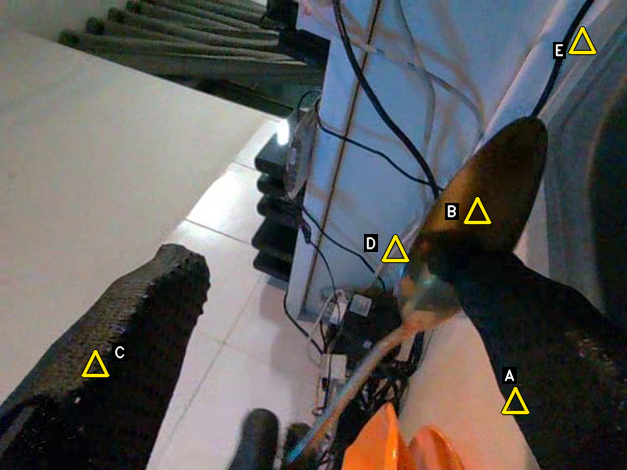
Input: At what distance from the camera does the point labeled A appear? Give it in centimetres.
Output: 7.5 centimeters, roughly.
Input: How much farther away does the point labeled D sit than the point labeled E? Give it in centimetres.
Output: About 29.3 centimeters.
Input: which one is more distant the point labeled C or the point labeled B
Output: The point labeled B.
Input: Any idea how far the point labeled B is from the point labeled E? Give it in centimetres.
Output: My estimate is 34.7 centimeters.
